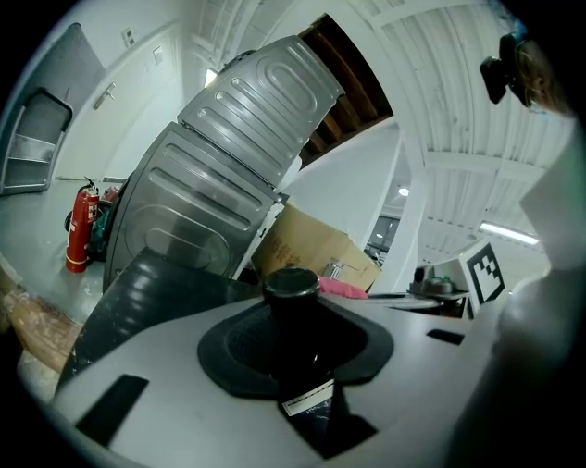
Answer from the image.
Operator: Camera-wise, pixel (395,143) or pixel (413,221), which is closer?
Options: pixel (395,143) | pixel (413,221)
Robot: pixel (395,143)
Operator: What's the depth to pixel (225,191)?
Options: 72.4 cm | 113.3 cm | 46.3 cm
Robot: 46.3 cm
Operator: Pixel (264,115) nearer to the lens than pixel (276,224)?
Options: No | Yes
Robot: Yes
